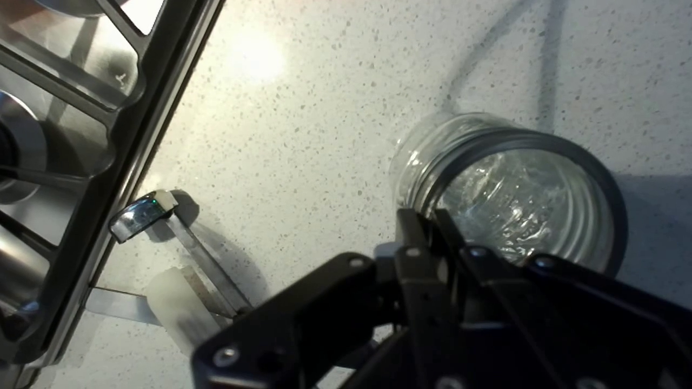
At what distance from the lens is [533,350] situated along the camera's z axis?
79 millimetres

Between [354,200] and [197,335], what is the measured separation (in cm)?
19.5

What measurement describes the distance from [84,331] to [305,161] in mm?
294

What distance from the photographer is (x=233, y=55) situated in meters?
0.331

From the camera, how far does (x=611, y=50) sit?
309 mm

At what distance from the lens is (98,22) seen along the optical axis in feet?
1.189

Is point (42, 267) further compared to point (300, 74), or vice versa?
point (42, 267)

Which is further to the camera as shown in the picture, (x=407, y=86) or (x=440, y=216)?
(x=407, y=86)

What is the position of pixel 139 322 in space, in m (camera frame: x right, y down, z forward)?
(-0.209, 0.127, 0.398)

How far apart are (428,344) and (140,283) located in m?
0.384

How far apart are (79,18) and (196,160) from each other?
0.172 metres

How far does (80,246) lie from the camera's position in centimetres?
34.6

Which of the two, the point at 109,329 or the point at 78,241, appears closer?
the point at 78,241

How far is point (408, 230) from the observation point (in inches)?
5.77

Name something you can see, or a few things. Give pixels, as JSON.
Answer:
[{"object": "jar", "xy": [518, 200]}]

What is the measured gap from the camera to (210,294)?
379 mm

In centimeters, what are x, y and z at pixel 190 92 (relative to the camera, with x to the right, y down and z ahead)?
(-13.6, -8.9, 34.1)

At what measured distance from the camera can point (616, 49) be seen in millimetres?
309
